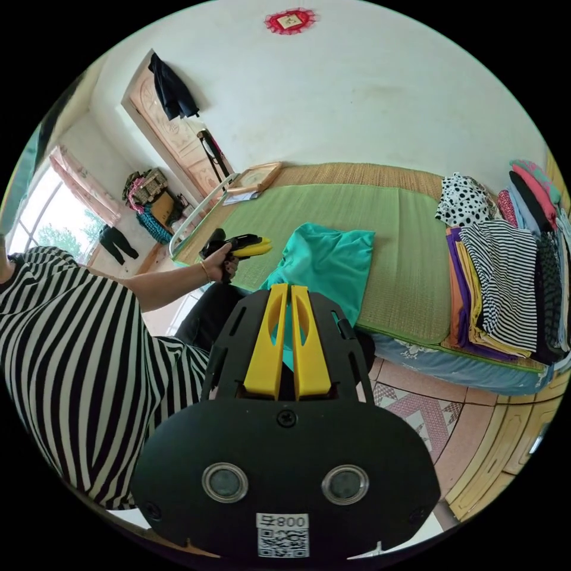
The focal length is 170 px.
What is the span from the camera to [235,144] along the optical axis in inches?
45.69

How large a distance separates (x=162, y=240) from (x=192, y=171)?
5.128 feet

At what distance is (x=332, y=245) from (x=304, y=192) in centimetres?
53.4

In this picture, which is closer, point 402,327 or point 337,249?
point 402,327

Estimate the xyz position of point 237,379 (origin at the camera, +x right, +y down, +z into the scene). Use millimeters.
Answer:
(-19, 37, 61)

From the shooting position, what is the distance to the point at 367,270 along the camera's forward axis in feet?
1.791

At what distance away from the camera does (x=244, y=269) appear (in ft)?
2.453

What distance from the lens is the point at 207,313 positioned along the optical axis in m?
0.584

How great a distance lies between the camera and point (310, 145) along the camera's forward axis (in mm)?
962

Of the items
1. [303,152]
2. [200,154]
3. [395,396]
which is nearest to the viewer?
[395,396]

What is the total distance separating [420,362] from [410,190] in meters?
0.871

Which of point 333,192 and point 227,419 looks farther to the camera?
point 333,192

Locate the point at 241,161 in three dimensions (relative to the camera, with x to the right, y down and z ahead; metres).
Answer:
(-0.426, -1.273, 1.334)

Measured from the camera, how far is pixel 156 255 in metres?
2.864

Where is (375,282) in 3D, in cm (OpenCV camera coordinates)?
(31.4, -2.3, 52.2)

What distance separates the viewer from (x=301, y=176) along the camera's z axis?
3.471 ft

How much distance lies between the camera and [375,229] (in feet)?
2.076

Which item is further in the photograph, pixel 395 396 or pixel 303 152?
pixel 303 152

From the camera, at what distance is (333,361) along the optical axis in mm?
67

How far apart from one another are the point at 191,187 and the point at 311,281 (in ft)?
8.923

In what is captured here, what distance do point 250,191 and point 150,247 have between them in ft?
9.955

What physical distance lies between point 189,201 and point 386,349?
322.9 cm

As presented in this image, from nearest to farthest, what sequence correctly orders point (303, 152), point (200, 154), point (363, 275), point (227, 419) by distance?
point (227, 419) < point (363, 275) < point (303, 152) < point (200, 154)
